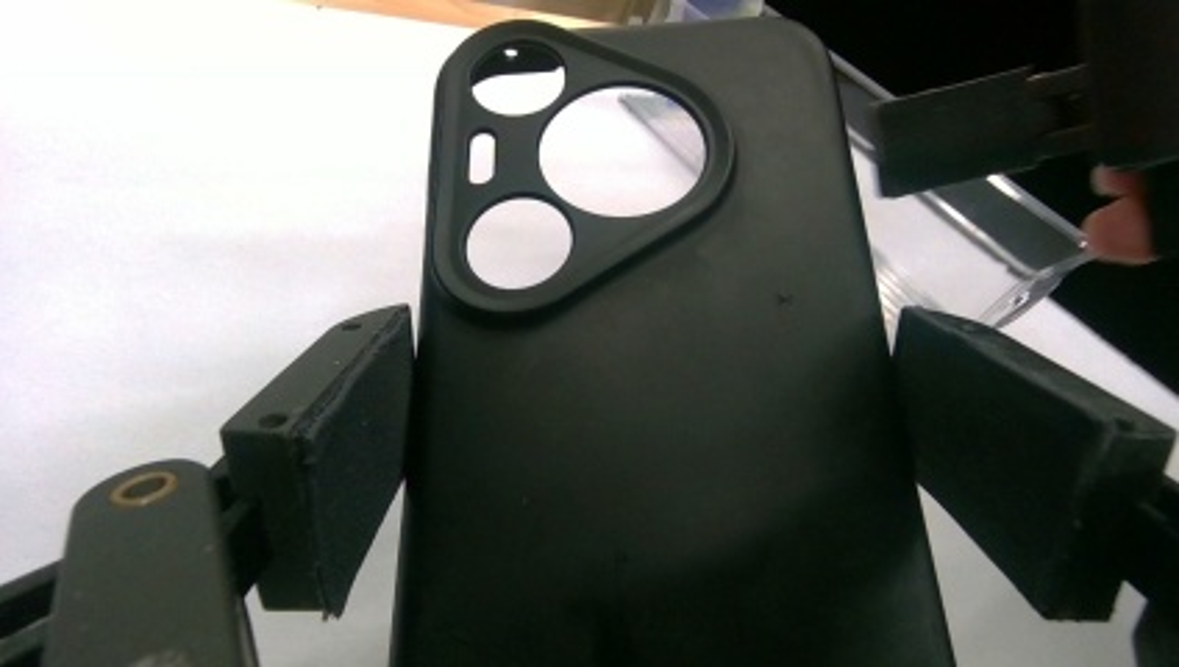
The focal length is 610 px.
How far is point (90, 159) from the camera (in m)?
0.204
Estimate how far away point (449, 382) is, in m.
0.090
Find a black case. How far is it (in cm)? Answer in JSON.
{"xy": [665, 512], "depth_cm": 8.3}
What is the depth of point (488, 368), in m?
0.089
